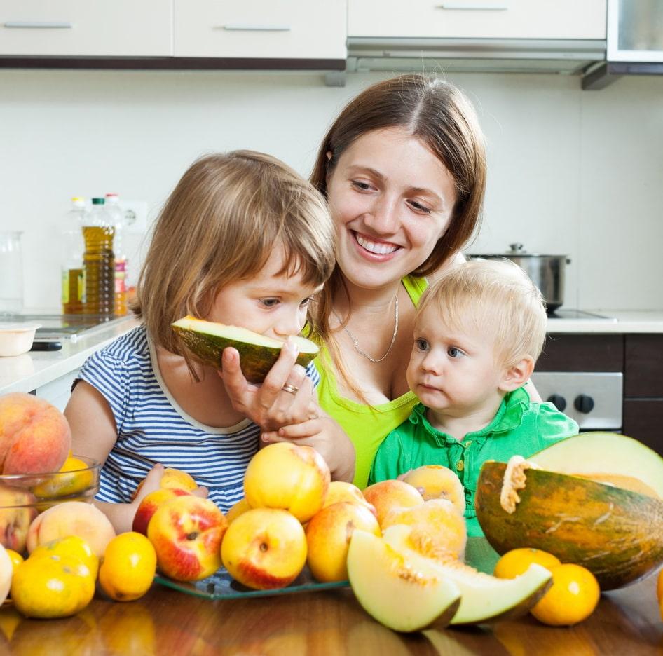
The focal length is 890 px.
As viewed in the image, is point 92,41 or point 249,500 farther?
point 92,41

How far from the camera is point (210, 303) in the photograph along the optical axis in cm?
114

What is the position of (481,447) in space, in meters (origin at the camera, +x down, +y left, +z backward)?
(0.19, -0.24, -1.42)

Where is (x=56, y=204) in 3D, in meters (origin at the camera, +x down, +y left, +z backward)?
(-0.45, 1.00, -3.25)

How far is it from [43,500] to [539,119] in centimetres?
288

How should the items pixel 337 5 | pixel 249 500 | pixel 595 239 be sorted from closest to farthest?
pixel 249 500
pixel 337 5
pixel 595 239

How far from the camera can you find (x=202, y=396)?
1.24 meters

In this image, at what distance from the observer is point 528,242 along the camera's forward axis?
3.31m

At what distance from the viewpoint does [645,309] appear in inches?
130

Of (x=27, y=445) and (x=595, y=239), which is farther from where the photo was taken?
(x=595, y=239)

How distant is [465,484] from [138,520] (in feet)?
2.47

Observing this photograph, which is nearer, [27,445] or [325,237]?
[27,445]

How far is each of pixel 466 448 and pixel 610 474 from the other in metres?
0.66

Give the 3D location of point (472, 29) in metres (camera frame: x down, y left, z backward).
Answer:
(-0.93, -0.44, -2.78)

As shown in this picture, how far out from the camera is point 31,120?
321cm

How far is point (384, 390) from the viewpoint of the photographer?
5.60 ft

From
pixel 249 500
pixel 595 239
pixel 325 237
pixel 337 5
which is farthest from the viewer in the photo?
pixel 595 239

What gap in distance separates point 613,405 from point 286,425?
5.97 feet

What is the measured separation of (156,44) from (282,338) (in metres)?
1.95

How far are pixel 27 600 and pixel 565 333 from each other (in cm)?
225

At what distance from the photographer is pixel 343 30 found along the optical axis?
9.09 ft

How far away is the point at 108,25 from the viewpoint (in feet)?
9.12

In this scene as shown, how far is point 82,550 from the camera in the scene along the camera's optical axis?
652mm
